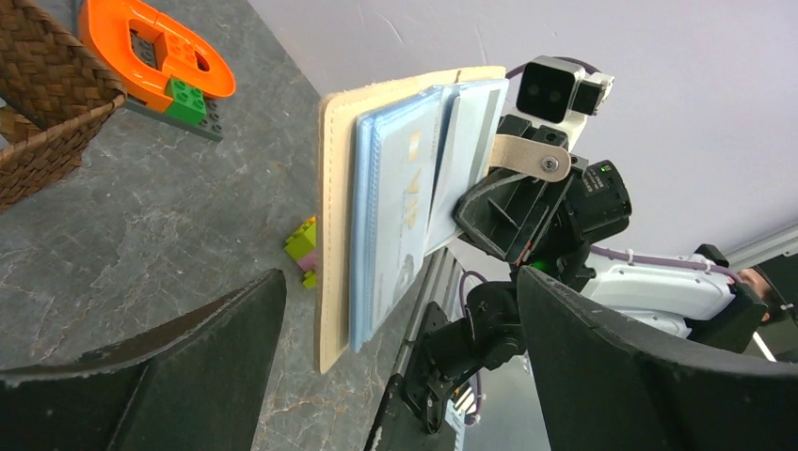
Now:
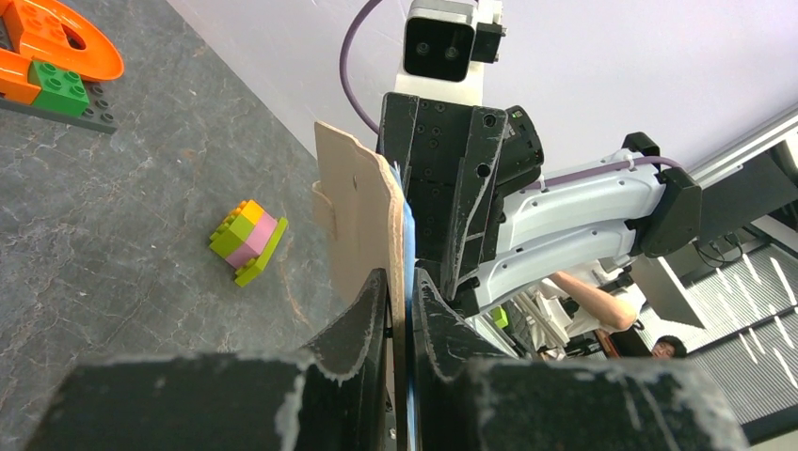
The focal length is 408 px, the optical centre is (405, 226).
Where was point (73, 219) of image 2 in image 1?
[181, 209]
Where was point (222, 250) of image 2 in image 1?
[295, 253]
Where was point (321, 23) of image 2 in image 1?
[405, 59]
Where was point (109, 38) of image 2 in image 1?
[226, 64]
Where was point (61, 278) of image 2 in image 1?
[166, 256]
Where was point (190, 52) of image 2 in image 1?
[288, 79]
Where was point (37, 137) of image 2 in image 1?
[163, 139]
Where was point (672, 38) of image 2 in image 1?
[768, 86]
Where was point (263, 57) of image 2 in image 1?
[350, 88]
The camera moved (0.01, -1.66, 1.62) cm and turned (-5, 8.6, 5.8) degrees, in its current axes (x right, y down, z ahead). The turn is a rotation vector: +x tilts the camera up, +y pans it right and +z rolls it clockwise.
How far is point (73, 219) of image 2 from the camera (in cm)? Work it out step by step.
Match in image 1: (181, 209)
Lens distortion: small
With the camera's turn undone = (181, 209) rotated by (5, -8.6, -5.8) degrees = (89, 198)
Shift in y = 198 - 219 = -21 px
Pixels from centre = 198 - 226 = -28 px
Depth = (focal length * move down - pixels from centre * move ahead) / shift = (408 * (-1.66) - (-28) * 1.62) / (-21) = (-677.28 - (-45.36)) / (-21) = -631.92 / (-21) = 30.1 cm
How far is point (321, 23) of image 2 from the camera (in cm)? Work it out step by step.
Match in image 1: (405, 59)
Lens distortion: small
With the camera's turn undone = (405, 59) rotated by (5, -8.6, -5.8) degrees = (322, 17)
Shift in y = 17 - 23 = -6 px, too small to triangulate
Depth ~ 63.7 cm
